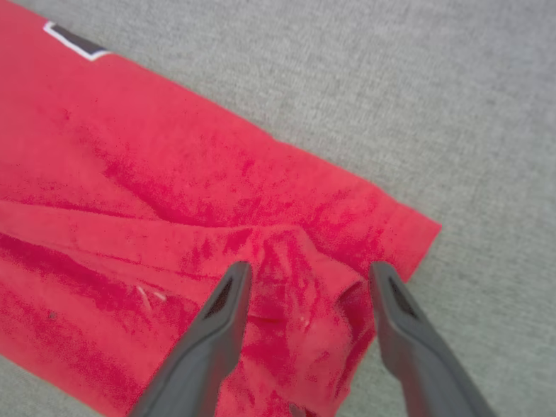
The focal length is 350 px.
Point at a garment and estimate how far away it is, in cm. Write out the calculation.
Pixel: (30, 177)
Edge pixels: (19, 365), (166, 78)
Size in pixels = sqrt((166 - 19)**2 + (365 - 78)**2) = 322 px
True size ~ 13.4 cm
Depth = focal length * true size / size in pixels = 350 * 13.4 / 322 = 14.6 cm
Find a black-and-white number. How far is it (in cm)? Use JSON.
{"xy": [71, 39], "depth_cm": 14.8}
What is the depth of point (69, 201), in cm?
14.1
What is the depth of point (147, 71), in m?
0.144
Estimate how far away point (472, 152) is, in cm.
13.6
